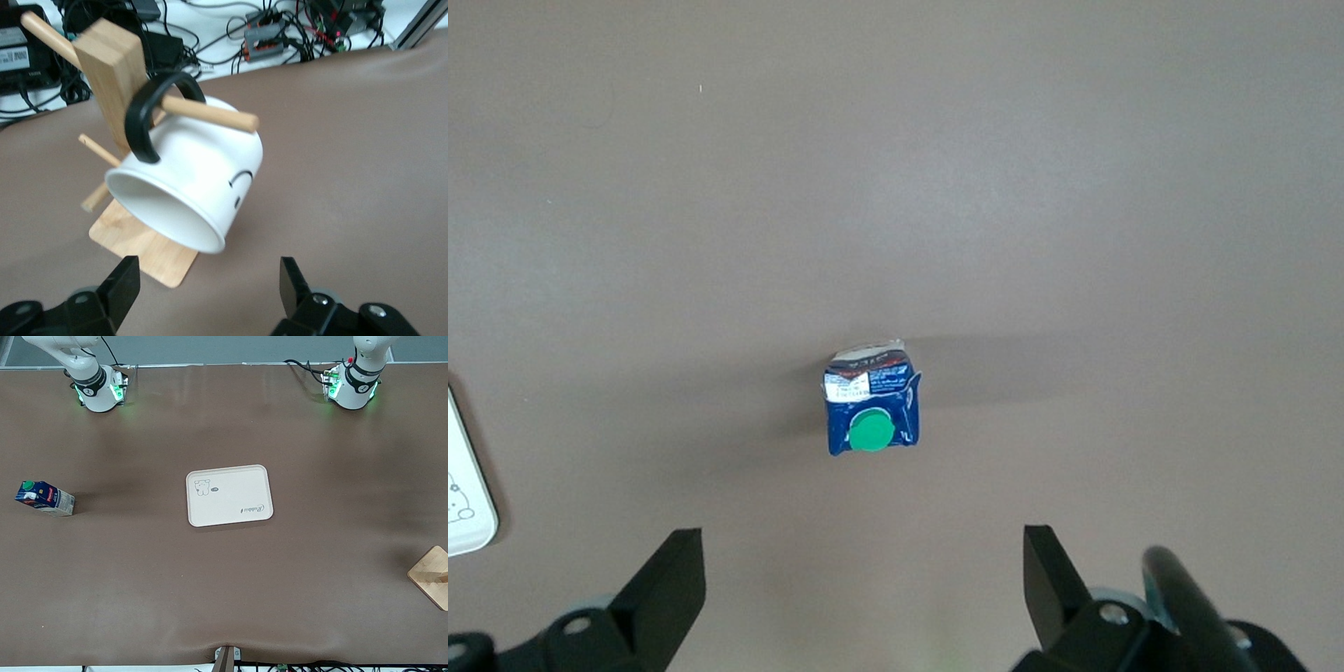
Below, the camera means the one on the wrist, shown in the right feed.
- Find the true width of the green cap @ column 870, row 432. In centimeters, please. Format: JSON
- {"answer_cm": 3.5}
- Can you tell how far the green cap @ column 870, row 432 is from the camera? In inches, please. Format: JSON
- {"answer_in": 16.0}
